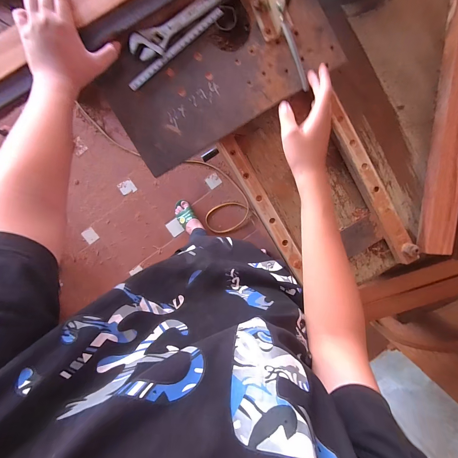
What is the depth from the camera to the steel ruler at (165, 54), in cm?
42.8
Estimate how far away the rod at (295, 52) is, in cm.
40.4
